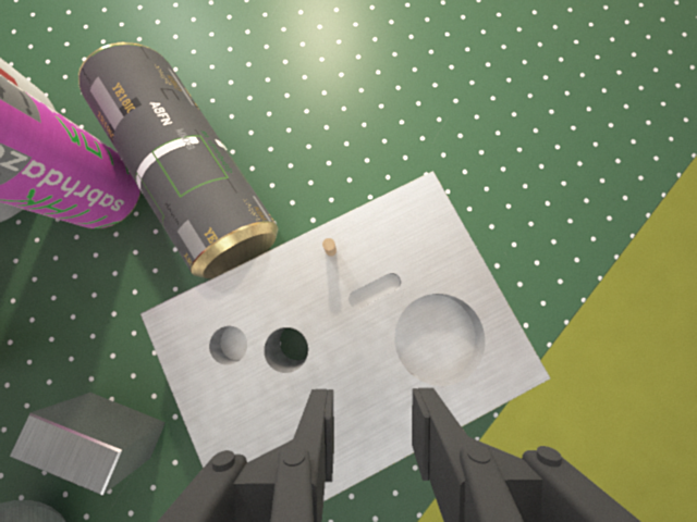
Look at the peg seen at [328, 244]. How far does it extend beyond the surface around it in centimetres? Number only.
1.9
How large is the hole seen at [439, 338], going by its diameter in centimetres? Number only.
4.7
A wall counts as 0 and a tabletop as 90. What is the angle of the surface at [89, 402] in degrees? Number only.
0
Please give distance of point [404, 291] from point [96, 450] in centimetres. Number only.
17.2
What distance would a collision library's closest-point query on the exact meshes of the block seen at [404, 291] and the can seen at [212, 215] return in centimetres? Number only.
0.4
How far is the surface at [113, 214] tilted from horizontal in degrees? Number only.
90
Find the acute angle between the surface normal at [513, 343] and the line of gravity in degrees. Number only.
0
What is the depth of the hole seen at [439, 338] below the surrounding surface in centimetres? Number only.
1.3
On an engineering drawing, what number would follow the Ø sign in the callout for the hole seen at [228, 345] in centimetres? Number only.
2.0
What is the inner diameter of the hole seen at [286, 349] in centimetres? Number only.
2.3
